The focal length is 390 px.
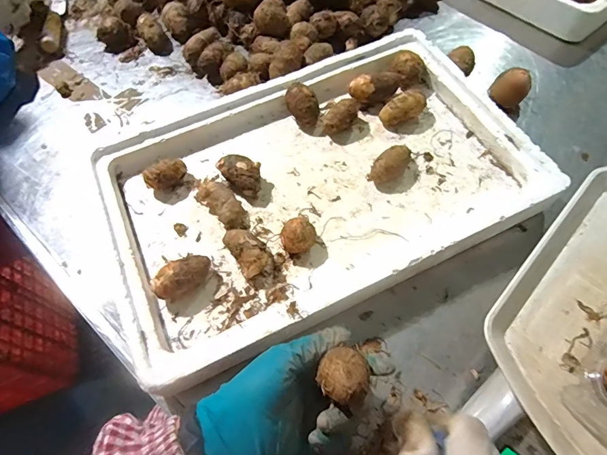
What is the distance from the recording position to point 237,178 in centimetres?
43.7

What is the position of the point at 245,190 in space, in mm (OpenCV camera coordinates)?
(-64, -41, 437)

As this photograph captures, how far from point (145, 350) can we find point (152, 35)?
1.612ft

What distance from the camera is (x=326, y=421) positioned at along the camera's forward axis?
0.877ft

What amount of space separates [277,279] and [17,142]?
1.400 ft

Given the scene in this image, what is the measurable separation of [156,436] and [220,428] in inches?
2.00

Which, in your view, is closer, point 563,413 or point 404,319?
point 563,413

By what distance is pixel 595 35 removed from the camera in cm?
59.8

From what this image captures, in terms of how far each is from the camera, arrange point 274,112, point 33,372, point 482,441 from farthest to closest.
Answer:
point 33,372 → point 274,112 → point 482,441

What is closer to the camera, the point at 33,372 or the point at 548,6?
the point at 548,6

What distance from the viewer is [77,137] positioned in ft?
1.755

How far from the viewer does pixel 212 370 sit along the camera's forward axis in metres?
0.340

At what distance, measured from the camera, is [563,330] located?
271mm

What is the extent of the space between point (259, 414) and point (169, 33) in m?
0.588

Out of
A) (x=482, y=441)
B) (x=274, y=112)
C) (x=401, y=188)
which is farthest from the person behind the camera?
(x=274, y=112)

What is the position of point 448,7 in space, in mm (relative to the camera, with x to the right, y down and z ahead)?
(237, -362, 645)

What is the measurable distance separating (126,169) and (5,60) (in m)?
0.290

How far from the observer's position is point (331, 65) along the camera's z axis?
51.9cm

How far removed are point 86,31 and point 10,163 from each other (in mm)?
287

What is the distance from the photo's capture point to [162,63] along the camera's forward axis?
605 millimetres

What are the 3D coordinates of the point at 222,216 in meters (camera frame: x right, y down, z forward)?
(-0.087, -0.011, 0.419)

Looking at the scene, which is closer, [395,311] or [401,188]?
[395,311]

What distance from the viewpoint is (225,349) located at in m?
0.342
